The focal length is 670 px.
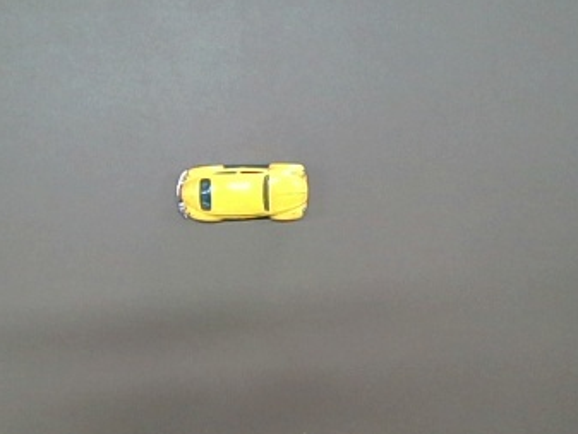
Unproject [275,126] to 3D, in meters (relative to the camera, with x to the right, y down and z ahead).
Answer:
(-0.013, -0.076, 0.577)

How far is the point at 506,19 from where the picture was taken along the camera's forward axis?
596 mm

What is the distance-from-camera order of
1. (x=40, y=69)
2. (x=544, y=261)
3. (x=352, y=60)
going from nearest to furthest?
(x=40, y=69) → (x=352, y=60) → (x=544, y=261)

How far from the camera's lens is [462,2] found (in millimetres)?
589

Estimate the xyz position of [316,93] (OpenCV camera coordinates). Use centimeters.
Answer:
(2.2, -10.4, 57.9)

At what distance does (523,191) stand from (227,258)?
0.890ft

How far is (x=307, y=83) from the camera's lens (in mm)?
577

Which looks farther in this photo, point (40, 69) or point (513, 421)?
point (513, 421)

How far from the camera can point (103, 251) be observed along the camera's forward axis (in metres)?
0.56

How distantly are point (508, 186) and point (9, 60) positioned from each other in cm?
44.1

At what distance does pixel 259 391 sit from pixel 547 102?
0.36m

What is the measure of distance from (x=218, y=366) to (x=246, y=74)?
0.839 ft

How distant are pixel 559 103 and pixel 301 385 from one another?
0.34 metres

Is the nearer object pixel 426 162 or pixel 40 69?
pixel 40 69

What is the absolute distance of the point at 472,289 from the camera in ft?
2.03

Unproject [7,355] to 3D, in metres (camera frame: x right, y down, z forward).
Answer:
(-0.249, 0.122, 0.560)

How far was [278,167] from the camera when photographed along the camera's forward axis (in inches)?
22.10

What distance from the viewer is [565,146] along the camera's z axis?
24.27 inches

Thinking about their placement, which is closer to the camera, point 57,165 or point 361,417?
point 57,165

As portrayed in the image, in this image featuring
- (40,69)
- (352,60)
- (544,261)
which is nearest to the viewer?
(40,69)

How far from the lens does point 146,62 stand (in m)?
0.56

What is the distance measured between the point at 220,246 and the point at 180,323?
0.254 feet

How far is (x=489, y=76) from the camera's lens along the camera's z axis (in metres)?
0.60
